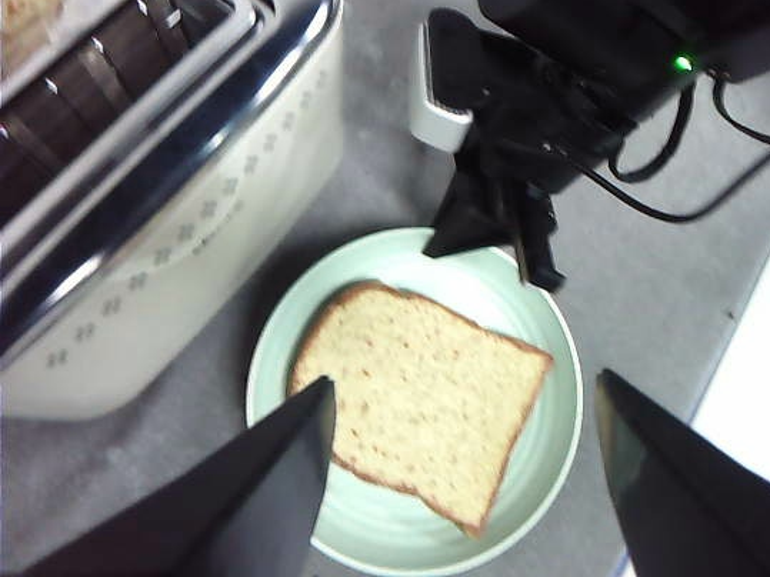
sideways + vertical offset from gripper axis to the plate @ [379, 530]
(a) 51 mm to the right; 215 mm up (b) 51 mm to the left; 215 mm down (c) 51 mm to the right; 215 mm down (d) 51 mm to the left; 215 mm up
(b) 51 mm to the left; 215 mm down

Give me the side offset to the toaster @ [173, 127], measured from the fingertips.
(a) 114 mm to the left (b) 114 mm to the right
(a) 114 mm to the left

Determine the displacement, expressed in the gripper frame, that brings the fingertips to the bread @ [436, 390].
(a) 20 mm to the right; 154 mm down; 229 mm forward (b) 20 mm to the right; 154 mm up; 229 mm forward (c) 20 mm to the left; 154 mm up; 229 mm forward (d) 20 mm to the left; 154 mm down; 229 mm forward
(d) 20 mm to the left; 154 mm down; 229 mm forward

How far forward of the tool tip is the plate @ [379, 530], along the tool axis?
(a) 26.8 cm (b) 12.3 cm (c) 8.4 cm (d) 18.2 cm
(d) 18.2 cm

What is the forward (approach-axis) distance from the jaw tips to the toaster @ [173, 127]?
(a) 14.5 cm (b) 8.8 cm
(a) 14.5 cm

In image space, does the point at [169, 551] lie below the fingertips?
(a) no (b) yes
(b) yes

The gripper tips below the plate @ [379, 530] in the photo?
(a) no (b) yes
(a) no

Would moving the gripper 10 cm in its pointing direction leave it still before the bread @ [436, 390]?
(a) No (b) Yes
(b) Yes

